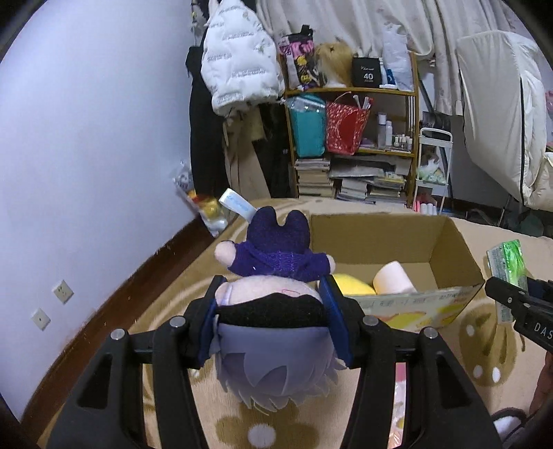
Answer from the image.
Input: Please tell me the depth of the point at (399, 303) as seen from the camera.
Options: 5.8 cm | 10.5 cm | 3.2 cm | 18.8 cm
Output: 18.8 cm
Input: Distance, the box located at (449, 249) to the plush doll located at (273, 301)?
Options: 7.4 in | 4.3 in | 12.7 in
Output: 12.7 in
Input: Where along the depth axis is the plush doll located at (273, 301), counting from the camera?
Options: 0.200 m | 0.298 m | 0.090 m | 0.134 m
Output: 0.090 m
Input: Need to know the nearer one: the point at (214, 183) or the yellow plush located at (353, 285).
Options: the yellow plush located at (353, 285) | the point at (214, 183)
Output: the yellow plush located at (353, 285)
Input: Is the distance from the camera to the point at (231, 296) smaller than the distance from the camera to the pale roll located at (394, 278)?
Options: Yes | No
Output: Yes
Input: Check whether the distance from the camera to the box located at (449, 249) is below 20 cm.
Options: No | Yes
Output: No
